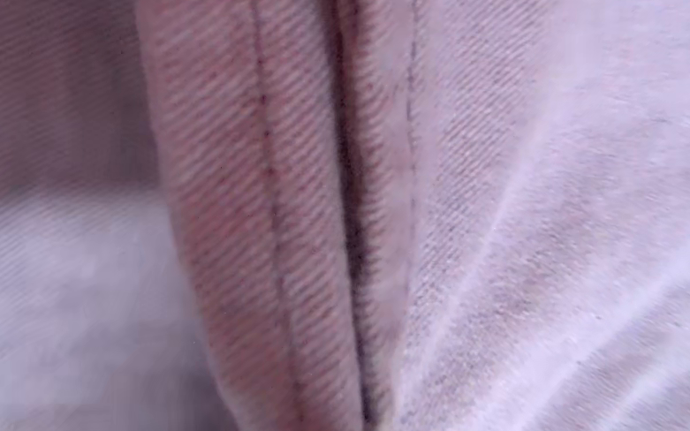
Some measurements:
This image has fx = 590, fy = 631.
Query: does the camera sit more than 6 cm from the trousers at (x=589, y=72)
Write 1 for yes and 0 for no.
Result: 1
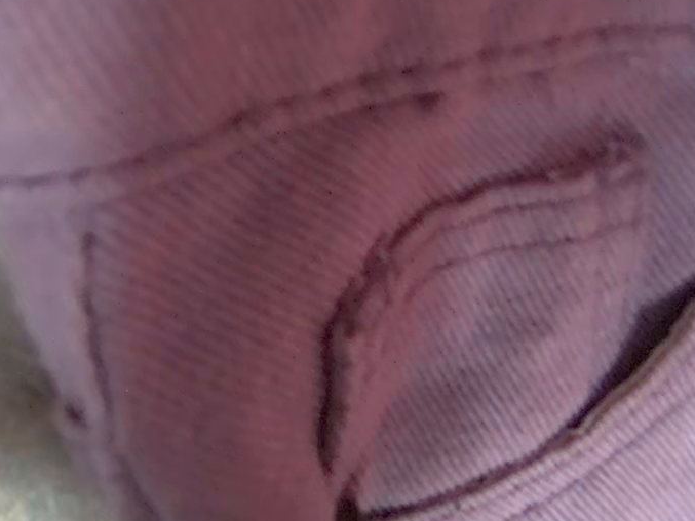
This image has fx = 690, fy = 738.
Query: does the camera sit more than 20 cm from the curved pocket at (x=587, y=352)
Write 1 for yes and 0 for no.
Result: 0
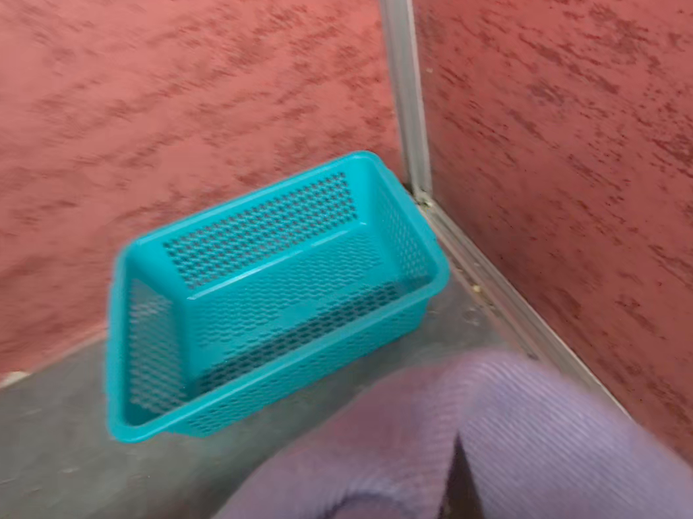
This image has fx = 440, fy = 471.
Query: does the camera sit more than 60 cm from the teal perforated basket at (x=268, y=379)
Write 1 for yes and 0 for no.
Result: 0
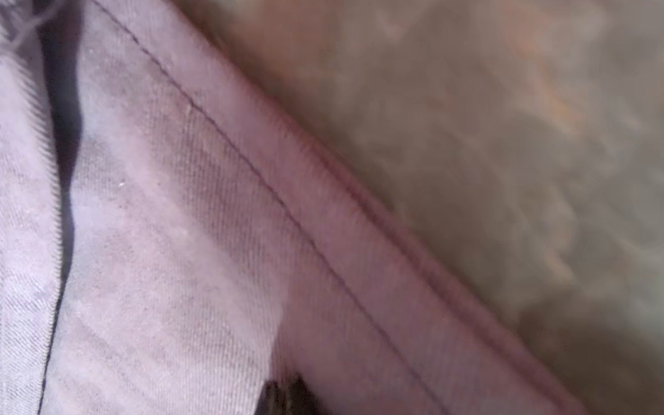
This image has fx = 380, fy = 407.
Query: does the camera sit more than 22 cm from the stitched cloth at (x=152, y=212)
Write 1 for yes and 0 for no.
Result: 0
